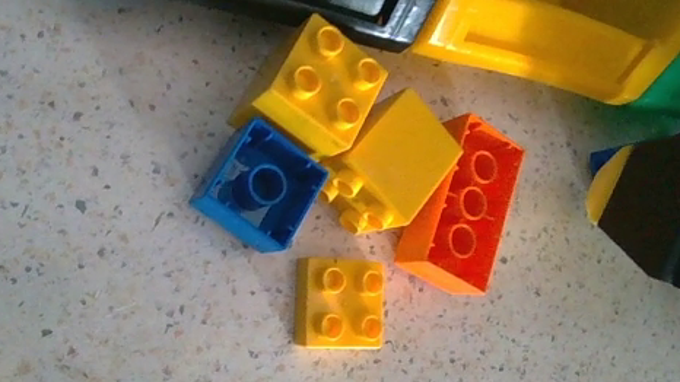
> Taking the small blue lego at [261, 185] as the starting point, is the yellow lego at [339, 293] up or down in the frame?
Down
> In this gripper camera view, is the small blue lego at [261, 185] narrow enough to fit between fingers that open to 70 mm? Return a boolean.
True
